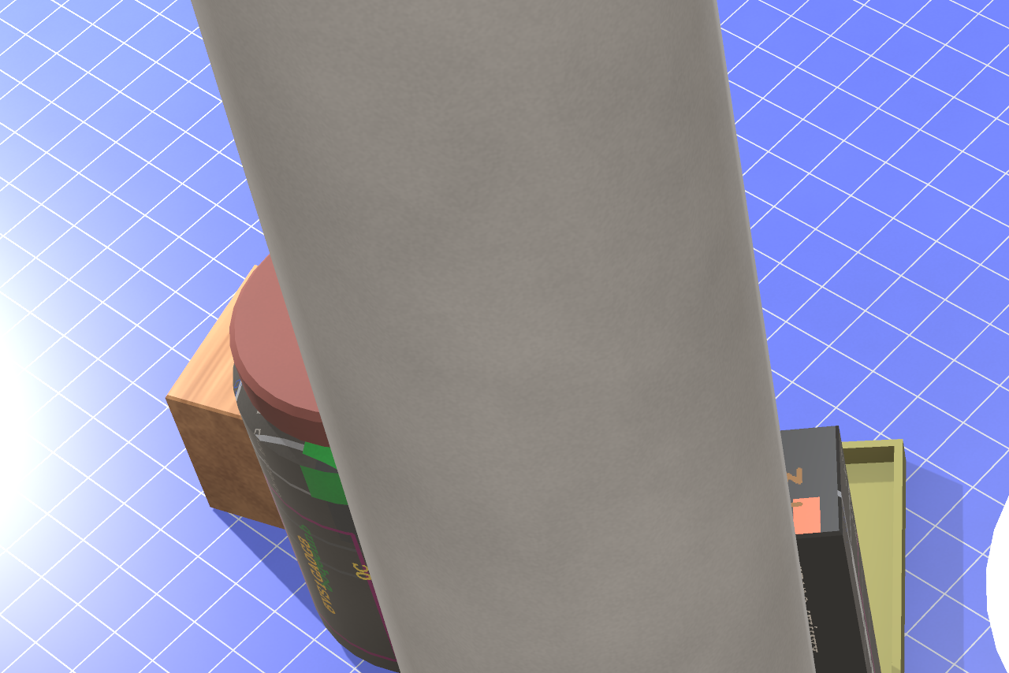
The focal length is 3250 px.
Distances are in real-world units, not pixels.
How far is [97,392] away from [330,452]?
0.20 metres

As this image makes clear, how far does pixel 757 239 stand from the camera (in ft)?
3.54

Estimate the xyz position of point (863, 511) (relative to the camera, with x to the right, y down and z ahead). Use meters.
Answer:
(0.110, 0.053, 0.993)

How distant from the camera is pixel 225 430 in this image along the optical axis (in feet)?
3.29

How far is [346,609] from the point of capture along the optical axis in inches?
38.07

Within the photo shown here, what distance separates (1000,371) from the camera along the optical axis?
102.2 centimetres

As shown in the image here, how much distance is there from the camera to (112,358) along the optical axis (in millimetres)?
1097

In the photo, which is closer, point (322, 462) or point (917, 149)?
point (322, 462)

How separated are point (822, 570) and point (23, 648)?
0.32 m

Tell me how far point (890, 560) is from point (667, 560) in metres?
0.43

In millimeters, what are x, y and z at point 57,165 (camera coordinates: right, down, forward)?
(-160, -61, 1164)

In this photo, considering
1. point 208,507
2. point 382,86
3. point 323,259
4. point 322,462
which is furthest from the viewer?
point 208,507

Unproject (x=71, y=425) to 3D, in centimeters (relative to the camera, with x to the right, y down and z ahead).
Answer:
(-14.4, 2.9, 108.1)

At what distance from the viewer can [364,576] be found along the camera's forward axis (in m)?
0.94

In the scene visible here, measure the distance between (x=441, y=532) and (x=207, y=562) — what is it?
0.49m

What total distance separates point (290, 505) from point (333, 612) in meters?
0.05

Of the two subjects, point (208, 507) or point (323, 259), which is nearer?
point (323, 259)

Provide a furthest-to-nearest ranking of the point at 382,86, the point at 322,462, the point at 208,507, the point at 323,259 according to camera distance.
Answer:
the point at 208,507
the point at 322,462
the point at 323,259
the point at 382,86

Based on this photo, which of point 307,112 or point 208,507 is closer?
point 307,112

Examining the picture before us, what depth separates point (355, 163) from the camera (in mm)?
479

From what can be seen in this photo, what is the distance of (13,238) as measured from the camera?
3.752 feet

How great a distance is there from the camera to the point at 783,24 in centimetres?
114.2

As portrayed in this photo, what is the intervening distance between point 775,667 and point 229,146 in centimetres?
58.5
